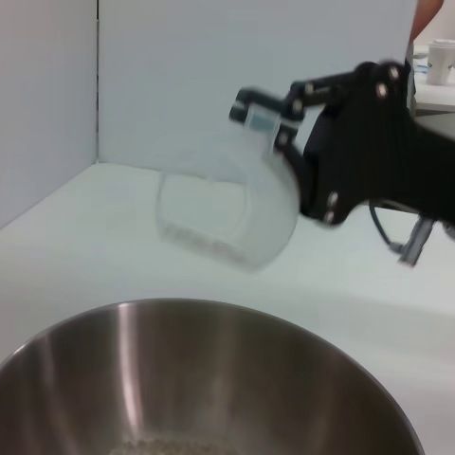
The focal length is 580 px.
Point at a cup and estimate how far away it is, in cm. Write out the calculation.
Pixel: (444, 51)
Edge pixels: (441, 84), (445, 40)
Size in pixels = sqrt((445 - 441)^2 + (84 - 40)^2) = 44 px
True size ≈ 12.5 cm
Distance from the camera = focal length * true size / size in pixels = 580 * 12.5 / 44 = 164.8 cm
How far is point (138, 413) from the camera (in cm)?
38.3
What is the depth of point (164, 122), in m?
0.816
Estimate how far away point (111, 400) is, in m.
0.376
